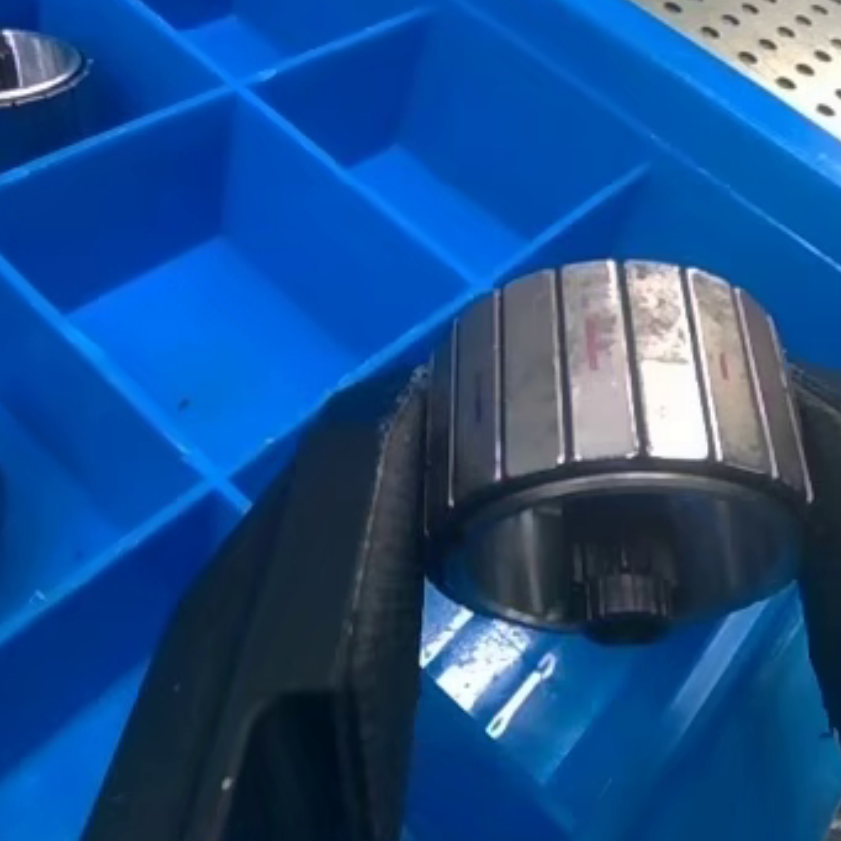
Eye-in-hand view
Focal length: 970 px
Q1. What's the actual width across the ribbed metal roller near <617, 464>?
Options: 14.2 cm | 3.2 cm | 1.5 cm | 6.8 cm
A1. 3.2 cm

Q2. What's the spatial distance between the ribbed metal roller near <617, 464> and the blue tray near <376, 107>?
Options: 14.0 cm | 30.7 cm
A2. 14.0 cm

